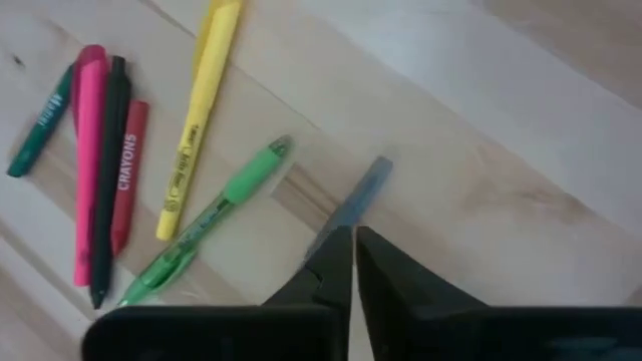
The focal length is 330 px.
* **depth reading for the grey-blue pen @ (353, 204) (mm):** 163
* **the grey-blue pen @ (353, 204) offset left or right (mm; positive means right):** 5
